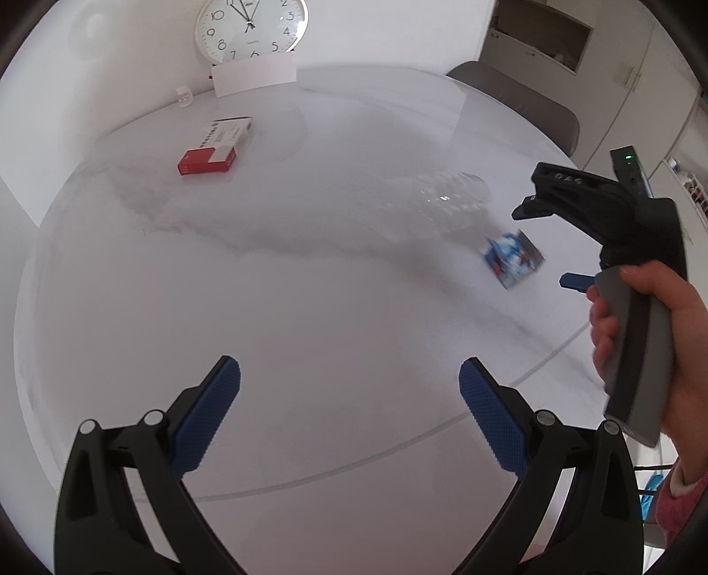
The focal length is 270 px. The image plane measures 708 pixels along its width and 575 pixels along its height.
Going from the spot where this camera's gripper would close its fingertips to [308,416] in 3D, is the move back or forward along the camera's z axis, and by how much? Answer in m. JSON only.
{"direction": "forward", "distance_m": 0.071}

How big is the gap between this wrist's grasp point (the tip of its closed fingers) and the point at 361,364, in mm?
100

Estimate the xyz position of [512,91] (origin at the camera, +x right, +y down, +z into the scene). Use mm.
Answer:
(524, -631, 583)

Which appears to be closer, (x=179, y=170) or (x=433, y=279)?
(x=433, y=279)

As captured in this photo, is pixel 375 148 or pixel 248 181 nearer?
pixel 248 181

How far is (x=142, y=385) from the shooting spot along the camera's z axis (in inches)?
7.60

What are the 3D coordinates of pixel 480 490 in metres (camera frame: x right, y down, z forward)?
(0.119, 0.182, 0.174)

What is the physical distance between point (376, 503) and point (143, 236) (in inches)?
15.23

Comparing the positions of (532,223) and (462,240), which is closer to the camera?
(462,240)

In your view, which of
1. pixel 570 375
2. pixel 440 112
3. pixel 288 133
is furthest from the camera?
pixel 440 112

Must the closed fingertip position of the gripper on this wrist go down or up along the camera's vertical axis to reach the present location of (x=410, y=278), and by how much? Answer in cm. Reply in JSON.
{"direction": "up", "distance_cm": 4.4}

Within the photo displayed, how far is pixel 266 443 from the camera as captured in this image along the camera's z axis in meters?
0.188

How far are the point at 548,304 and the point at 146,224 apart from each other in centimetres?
52.1

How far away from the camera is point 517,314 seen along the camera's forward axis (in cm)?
25.8

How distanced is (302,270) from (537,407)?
0.282 m

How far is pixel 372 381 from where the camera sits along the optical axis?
219 millimetres

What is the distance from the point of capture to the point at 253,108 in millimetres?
425

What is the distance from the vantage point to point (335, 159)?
1.146ft

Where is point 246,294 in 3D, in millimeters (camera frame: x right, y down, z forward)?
(-98, 6, 247)

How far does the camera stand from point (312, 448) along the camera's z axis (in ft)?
0.622

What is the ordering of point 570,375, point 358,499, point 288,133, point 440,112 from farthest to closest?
point 440,112, point 288,133, point 570,375, point 358,499

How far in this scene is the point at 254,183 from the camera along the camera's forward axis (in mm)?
319

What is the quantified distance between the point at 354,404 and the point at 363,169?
28.8cm

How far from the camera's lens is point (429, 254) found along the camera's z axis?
11.18 inches

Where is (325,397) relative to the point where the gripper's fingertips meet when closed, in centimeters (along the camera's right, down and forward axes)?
(-1.9, 5.5, 8.0)

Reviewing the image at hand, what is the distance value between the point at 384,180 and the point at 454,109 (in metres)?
0.357

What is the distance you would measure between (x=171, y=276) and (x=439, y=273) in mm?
287
